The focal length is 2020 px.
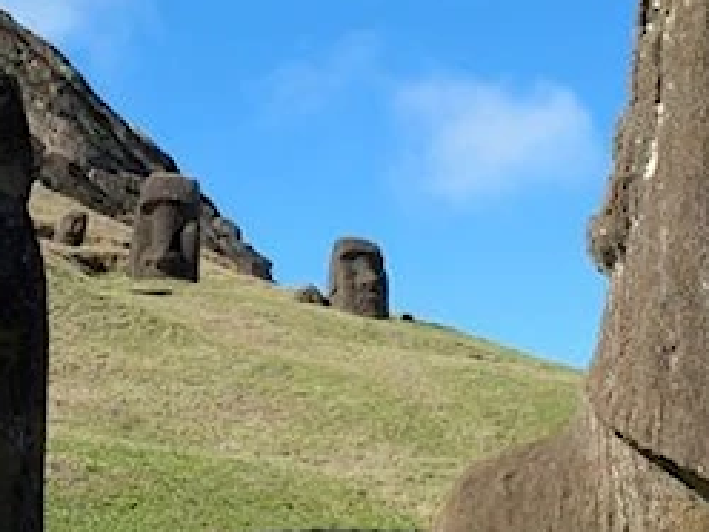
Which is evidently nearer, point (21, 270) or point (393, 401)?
point (21, 270)

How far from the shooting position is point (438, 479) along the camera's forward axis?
1042 inches

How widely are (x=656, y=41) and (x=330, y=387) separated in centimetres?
2204

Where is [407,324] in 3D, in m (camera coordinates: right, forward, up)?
(1.32, 50.09, -1.46)

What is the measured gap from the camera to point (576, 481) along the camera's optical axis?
11.2m

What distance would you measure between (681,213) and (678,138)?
44cm

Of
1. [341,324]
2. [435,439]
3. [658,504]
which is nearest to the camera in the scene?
[658,504]

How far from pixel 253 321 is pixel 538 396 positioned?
9.27 meters

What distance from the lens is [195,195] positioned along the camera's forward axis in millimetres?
49441

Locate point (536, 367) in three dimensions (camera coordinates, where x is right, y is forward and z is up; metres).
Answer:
(3.87, 42.87, -2.16)

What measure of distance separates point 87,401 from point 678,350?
20.6 m

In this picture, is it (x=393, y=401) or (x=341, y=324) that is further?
(x=341, y=324)

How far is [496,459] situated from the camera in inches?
473

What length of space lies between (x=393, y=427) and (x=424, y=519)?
23.0 ft

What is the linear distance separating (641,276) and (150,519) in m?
11.4

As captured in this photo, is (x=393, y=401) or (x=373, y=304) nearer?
(x=393, y=401)

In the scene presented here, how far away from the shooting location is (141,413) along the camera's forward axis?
30.0 m

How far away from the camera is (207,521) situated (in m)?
21.4

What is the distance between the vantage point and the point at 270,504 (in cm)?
2291

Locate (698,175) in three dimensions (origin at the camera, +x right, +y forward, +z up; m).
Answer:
(1.84, 10.72, 0.48)

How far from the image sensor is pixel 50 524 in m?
20.6

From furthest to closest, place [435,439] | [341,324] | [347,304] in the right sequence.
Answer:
[347,304] > [341,324] > [435,439]

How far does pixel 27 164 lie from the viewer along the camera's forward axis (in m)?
17.9
